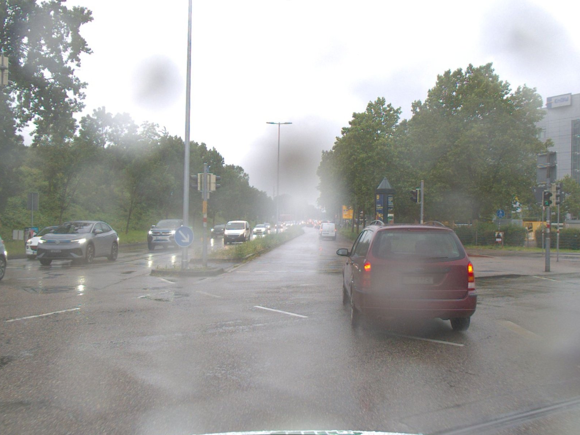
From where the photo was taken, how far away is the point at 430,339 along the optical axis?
7492 mm

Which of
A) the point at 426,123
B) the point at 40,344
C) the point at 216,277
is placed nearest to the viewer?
the point at 40,344

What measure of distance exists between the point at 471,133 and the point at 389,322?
46.5 meters

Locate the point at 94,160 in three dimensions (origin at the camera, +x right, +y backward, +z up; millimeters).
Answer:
(-13785, -41116, 3827)

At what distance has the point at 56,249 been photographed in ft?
70.6

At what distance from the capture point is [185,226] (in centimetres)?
1742

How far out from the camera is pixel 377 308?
7.30m

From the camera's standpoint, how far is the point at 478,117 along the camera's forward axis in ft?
178

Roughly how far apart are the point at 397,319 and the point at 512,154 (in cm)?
4794

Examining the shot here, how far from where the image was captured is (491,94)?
51449 millimetres

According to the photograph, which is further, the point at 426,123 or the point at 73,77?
the point at 426,123

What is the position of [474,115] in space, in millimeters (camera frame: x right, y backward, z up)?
(16308, -51701, 8573)

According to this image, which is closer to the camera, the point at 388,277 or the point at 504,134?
the point at 388,277

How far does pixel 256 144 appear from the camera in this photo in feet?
57.6

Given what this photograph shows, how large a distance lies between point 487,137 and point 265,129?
38505 millimetres

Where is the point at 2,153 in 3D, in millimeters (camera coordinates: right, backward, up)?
(-15455, -31376, 3270)

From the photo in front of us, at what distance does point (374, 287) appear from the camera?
7458mm

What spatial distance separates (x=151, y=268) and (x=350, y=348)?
36.1 feet

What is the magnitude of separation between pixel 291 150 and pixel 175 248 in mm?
4424

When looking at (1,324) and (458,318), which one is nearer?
(458,318)

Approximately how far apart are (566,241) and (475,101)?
14.3 metres

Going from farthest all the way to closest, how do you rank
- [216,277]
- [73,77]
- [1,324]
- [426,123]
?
[426,123] > [73,77] > [216,277] > [1,324]

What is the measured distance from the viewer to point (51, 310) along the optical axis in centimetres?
990
